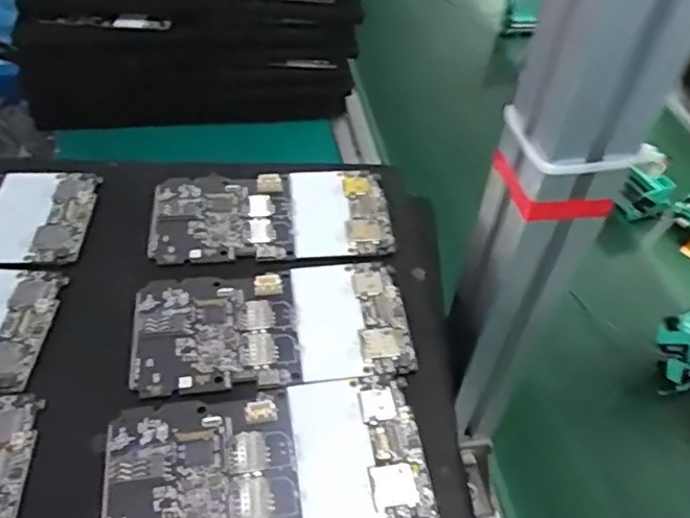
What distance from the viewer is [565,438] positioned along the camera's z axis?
493 mm

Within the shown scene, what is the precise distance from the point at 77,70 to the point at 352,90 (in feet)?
0.94

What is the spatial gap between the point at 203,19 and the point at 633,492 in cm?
56.1

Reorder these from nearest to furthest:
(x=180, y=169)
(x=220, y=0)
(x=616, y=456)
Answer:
(x=180, y=169) → (x=616, y=456) → (x=220, y=0)

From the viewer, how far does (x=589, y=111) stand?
0.22 meters

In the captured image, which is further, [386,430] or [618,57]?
[386,430]

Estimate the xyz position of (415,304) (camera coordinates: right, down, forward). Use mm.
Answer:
(37, 24, 324)

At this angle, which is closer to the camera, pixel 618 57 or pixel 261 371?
pixel 618 57

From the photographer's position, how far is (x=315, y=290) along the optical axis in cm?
31.4

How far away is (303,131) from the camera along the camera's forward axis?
2.358ft

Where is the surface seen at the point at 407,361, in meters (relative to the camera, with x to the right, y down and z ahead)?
(0.029, 0.049, 0.290)

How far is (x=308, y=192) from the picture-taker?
1.179ft

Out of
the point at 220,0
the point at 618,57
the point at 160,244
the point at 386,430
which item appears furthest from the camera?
the point at 220,0

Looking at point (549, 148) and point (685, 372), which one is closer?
point (549, 148)

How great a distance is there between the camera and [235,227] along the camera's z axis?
0.34m

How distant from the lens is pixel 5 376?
268mm

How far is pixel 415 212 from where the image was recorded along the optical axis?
1.176 feet

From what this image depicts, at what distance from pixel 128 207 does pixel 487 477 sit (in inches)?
11.50

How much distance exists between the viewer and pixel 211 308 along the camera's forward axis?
0.30 metres

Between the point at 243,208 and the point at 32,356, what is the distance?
130mm

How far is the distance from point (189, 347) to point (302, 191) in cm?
11.9

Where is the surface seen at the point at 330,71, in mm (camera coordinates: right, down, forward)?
(-15, -199, 652)

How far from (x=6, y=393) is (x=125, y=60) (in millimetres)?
429
